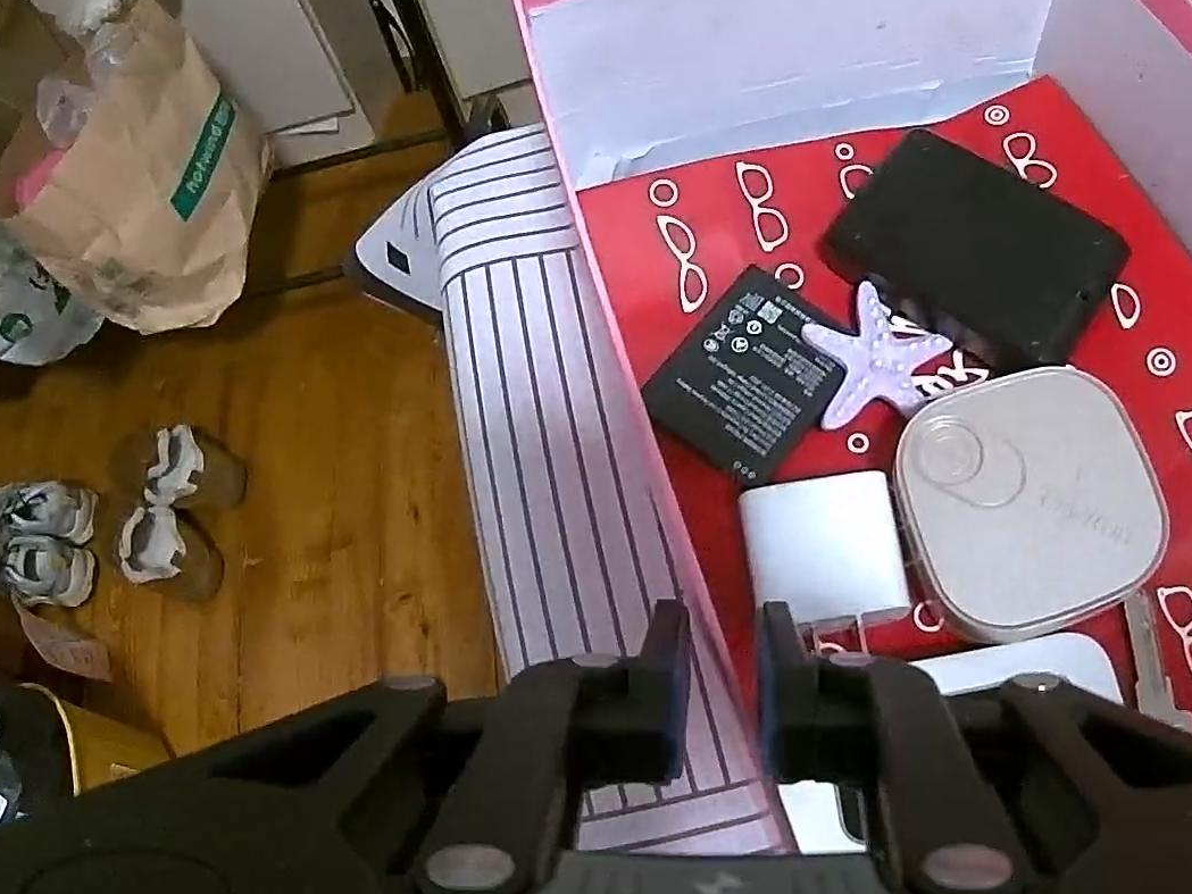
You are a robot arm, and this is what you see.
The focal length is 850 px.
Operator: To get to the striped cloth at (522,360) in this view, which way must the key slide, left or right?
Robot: left
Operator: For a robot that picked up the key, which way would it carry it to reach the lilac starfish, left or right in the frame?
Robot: left
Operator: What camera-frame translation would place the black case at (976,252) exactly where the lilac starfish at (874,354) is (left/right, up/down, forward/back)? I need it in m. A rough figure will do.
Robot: 0.03 metres to the left, then 0.03 metres down, then 0.00 metres forward
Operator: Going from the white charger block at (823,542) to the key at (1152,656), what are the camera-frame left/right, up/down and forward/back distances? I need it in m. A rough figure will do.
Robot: 0.10 metres to the right, then 0.04 metres down, then 0.01 metres back
